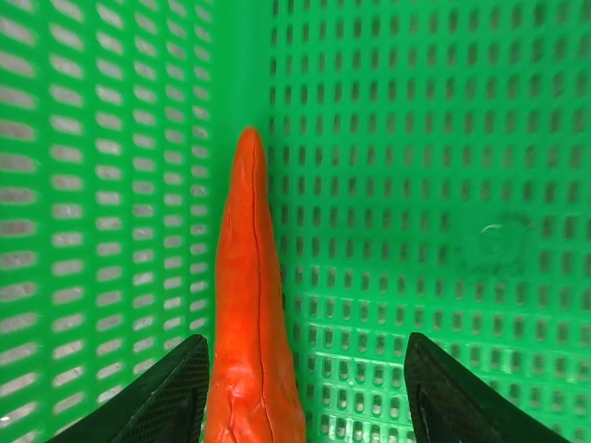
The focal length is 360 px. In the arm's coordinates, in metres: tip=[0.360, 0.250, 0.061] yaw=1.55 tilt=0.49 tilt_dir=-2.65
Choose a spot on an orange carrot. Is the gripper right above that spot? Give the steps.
Orange carrot: pixel (249, 305)
Where the gripper would land: (337, 307)
Offset right in the picture: about -0.026 m
Offset up in the picture: about 0.005 m
Picture right, in the arm's axes = (cos(yaw), sin(yaw)) = (cos(1.55), sin(1.55)) = (0.021, 1.000)
Picture up, in the arm's axes = (-sin(yaw), cos(yaw)) = (-1.000, 0.021)
Move = offset right * picture right + offset up * picture up = -0.026 * (0.021, 1.000) + 0.005 * (-1.000, 0.021) = (-0.006, -0.026) m
New position = tip + move = (0.360, 0.250) + (-0.006, -0.026) = (0.354, 0.224) m
Distance to move = sqrt((-0.006)^2 + (-0.026)^2) = 0.027 m
Lined up (within 0.02 m)? 0.027 >= 0.02, so no
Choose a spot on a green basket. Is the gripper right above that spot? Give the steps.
Green basket: pixel (426, 137)
Where the gripper would land: (337, 307)
Offset right in the picture: about 0.033 m
Offset up in the picture: about 0.063 m
Picture right, in the arm's axes = (cos(yaw), sin(yaw)) = (cos(1.55), sin(1.55)) = (0.021, 1.000)
Picture up, in the arm's axes = (-sin(yaw), cos(yaw)) = (-1.000, 0.021)
Move = offset right * picture right + offset up * picture up = 0.033 * (0.021, 1.000) + 0.063 * (-1.000, 0.021) = (-0.062, 0.034) m
New position = tip + move = (0.360, 0.250) + (-0.062, 0.034) = (0.298, 0.284) m
Distance to move = sqrt((-0.062)^2 + 0.034^2) = 0.071 m
Lined up (within 0.02 m)? 0.071 >= 0.02, so no
